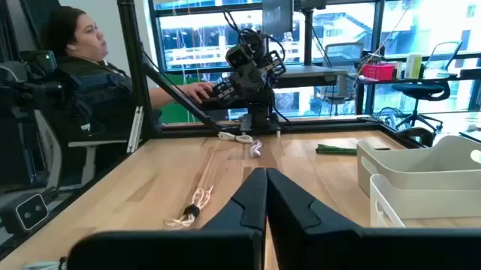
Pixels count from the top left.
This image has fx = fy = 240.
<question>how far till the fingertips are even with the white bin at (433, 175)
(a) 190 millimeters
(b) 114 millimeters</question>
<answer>a</answer>
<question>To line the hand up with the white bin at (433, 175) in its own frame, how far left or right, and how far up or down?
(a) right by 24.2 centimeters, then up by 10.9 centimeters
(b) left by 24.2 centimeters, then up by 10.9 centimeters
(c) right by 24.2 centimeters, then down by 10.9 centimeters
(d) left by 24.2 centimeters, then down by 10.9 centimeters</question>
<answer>c</answer>
